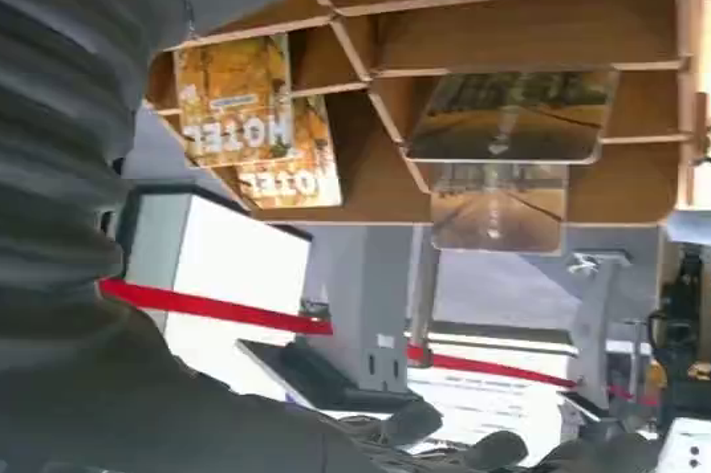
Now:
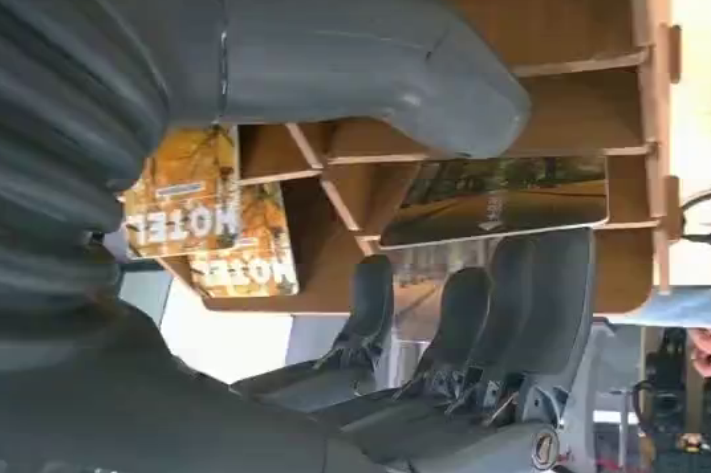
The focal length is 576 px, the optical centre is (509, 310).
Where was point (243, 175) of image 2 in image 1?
[294, 87]
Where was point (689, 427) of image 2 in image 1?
[701, 355]
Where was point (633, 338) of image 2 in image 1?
[649, 266]
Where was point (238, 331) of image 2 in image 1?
[257, 256]
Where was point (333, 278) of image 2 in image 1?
[373, 189]
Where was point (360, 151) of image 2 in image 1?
[406, 65]
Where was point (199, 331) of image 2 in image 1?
[219, 256]
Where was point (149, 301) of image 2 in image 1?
[169, 225]
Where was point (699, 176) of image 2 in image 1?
out of view
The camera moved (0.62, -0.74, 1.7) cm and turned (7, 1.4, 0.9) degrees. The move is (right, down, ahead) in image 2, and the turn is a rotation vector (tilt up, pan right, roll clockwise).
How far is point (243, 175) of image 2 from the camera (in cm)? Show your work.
In image 1: (294, 87)
Lens distortion: small
Corrected for the turn = (294, 87) rotated by (-7, -1.4, -0.9) degrees = (284, 166)
Parallax in x = 284 − 243 = 41 px
Pixels from centre = 284 − 509 = -225 px
Depth = (focal length × move right − pixels from centre × move ahead) ÷ parallax = (576 × 0.62 − (-225) × 1.7) ÷ 41 = (357.12 − (-382.5)) ÷ 41 = 739.62 ÷ 41 = 18.0 cm
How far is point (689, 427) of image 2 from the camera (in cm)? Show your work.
In image 1: (701, 355)
Lens distortion: small
Corrected for the turn = (701, 355) rotated by (-7, -1.4, -0.9) degrees = (690, 423)
Parallax in y = 423 − 427 = -4 px, too small to triangulate
Depth ≈ 197.1 cm
